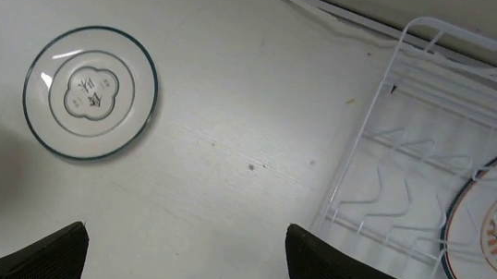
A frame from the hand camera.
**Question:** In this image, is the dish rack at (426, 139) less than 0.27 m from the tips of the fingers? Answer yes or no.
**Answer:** no

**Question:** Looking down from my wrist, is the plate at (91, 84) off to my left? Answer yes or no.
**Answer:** yes

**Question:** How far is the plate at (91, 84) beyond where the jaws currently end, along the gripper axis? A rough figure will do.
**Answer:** 33 cm

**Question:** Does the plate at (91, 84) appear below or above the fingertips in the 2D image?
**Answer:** above

